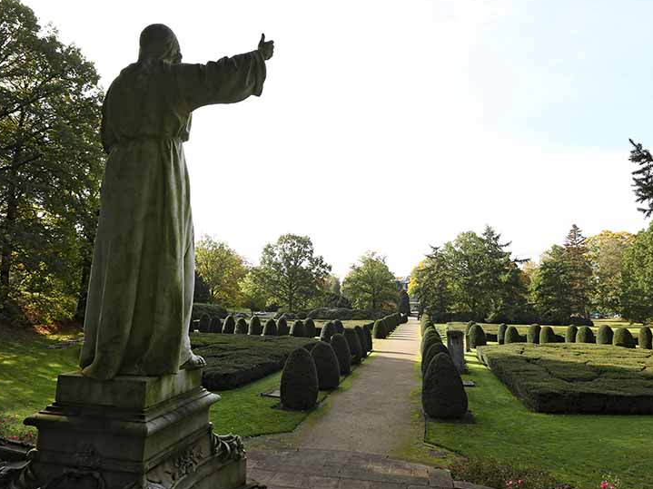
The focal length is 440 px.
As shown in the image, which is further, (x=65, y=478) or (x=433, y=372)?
(x=433, y=372)

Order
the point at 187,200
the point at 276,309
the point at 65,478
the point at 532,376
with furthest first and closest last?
the point at 276,309 → the point at 532,376 → the point at 187,200 → the point at 65,478

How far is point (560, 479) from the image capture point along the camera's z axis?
6.09 meters

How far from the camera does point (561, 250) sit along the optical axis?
4839cm

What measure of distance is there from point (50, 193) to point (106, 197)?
16.5m

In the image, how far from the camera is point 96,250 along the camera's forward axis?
327 centimetres

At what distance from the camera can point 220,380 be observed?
12136 millimetres

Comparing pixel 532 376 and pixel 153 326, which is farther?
pixel 532 376

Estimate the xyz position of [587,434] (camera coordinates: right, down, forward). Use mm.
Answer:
(5061, 3685, 8582)

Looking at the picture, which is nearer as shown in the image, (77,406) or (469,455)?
(77,406)

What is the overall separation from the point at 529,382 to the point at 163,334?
10879 mm

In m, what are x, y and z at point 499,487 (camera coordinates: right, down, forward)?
(2.12, 2.98, 5.41)

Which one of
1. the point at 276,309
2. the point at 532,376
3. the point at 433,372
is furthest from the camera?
the point at 276,309

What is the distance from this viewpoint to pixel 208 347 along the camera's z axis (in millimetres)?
18110

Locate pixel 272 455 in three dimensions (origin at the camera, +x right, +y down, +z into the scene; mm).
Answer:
(-813, 3152, 6591)

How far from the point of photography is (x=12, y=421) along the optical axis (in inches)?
312

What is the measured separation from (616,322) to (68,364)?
5210 cm

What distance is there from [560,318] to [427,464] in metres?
41.4

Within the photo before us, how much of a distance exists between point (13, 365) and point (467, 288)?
43226 mm

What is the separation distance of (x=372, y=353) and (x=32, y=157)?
1707 cm

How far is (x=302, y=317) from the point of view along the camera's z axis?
161 feet

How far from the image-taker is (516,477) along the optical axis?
562 cm

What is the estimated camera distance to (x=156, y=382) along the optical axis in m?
2.95
